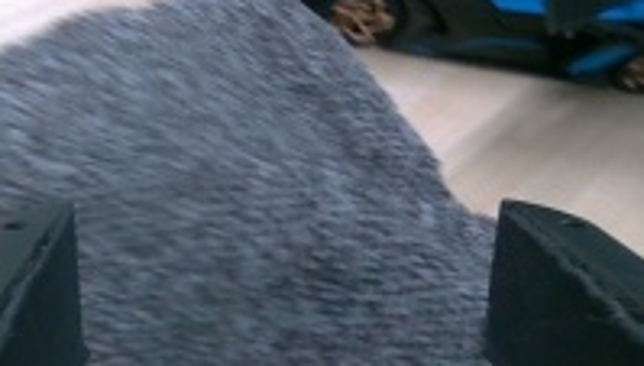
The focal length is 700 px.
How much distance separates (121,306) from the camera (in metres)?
0.109

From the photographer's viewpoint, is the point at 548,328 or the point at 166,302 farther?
the point at 166,302

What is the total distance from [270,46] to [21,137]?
0.207 ft

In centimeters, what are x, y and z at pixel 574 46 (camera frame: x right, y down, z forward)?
(7.0, -3.8, 21.2)

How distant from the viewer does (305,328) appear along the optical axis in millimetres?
118

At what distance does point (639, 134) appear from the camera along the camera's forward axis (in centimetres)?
22.4

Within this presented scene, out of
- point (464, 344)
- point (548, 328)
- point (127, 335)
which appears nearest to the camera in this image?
point (548, 328)

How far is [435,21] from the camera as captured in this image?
0.650 feet

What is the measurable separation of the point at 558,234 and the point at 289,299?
4.8 cm

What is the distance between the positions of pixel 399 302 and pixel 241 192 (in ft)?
0.114

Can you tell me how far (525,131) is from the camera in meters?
0.210

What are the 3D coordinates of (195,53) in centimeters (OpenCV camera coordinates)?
(-2.7, -2.7, 14.6)

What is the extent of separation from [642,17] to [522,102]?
0.038m

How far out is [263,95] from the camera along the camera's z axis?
5.73 inches

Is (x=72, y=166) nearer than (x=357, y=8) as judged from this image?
Yes

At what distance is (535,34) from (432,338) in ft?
0.364

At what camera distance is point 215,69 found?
146 mm

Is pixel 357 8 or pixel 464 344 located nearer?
pixel 464 344

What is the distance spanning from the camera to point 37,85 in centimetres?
11.9

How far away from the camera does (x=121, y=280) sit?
0.360ft

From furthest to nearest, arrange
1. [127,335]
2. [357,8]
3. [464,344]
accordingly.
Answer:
[357,8], [464,344], [127,335]

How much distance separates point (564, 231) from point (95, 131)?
76 millimetres

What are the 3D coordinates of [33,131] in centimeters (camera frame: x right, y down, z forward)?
(-4.9, -0.9, 11.3)
